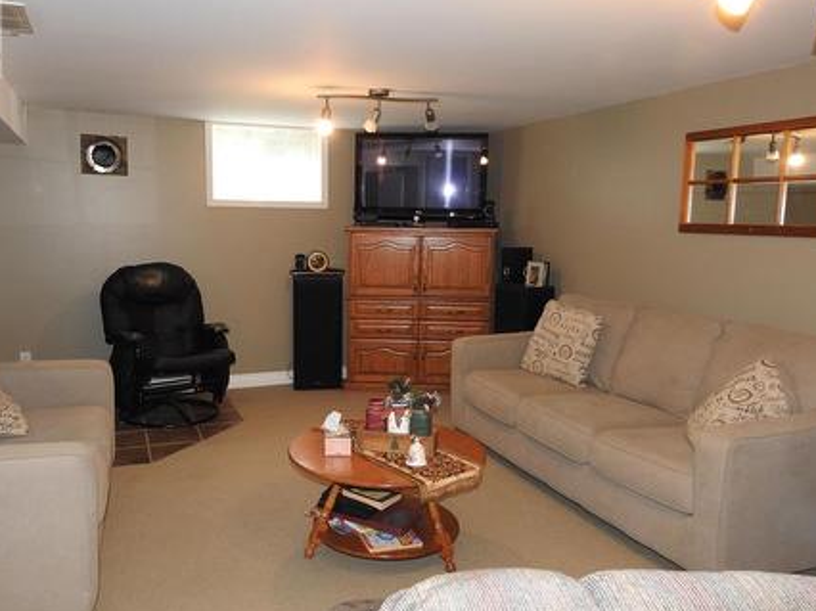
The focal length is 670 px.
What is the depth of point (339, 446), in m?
2.831
